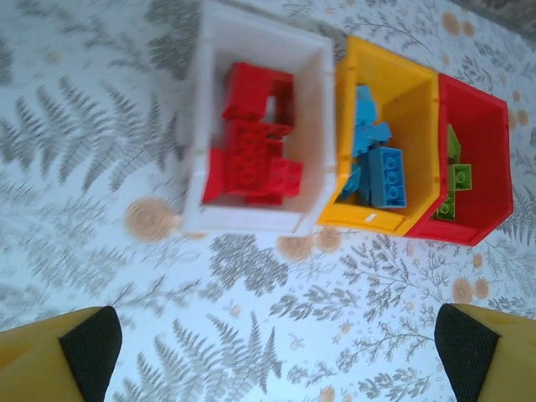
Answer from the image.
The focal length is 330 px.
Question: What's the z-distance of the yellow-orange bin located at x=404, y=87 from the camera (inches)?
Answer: Close to 14.6in.

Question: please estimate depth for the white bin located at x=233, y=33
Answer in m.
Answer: I'd say 0.276m.

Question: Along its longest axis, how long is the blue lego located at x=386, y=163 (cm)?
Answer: 6.5cm, roughly.

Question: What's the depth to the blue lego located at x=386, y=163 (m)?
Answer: The camera is 0.344m from the blue lego located at x=386, y=163.

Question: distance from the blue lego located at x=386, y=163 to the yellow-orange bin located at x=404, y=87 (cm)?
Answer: roughly 9.9cm

